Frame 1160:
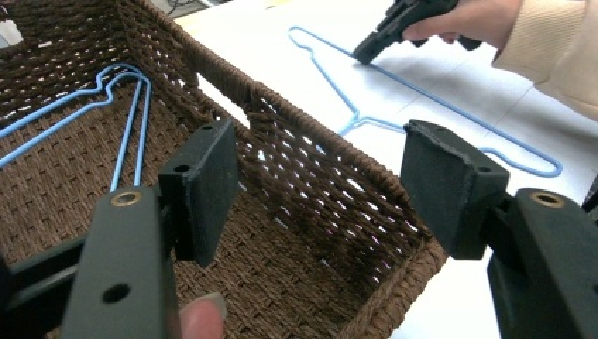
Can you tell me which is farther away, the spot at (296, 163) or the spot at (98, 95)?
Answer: The more distant is the spot at (98, 95).
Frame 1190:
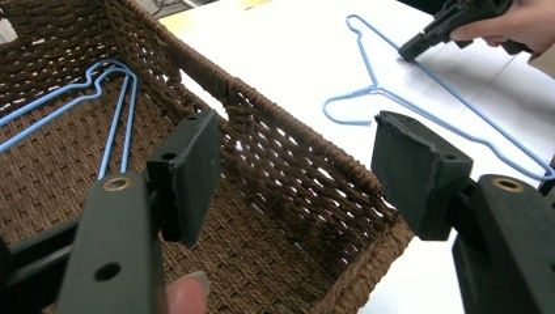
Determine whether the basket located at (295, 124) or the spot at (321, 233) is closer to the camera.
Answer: Should be the basket located at (295, 124).
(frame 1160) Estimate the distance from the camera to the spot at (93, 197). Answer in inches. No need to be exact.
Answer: The spot at (93, 197) sits about 10 inches away.
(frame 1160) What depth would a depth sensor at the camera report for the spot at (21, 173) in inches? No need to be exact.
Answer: Depth: 11 inches.
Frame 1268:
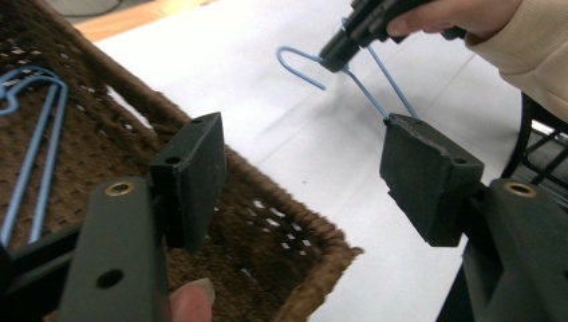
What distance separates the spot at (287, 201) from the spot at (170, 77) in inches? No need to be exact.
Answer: About 12 inches, straight-line.
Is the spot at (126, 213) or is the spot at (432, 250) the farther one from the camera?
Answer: The spot at (432, 250) is further away.
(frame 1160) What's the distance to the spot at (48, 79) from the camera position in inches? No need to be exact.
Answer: Around 12 inches.
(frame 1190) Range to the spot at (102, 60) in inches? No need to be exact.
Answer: I'd estimate 13 inches.
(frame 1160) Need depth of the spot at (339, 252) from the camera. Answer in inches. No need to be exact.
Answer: Looks like 9 inches.
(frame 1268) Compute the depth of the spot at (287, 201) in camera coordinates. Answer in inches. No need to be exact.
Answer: Around 5 inches.
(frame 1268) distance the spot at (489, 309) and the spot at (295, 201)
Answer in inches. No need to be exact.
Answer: It's about 3 inches.
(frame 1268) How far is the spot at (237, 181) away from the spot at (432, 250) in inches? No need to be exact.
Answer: It comes to 8 inches.
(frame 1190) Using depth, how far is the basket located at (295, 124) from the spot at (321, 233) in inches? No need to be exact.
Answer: approx 3 inches
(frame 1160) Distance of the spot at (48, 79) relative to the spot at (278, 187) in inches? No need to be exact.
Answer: Close to 11 inches.
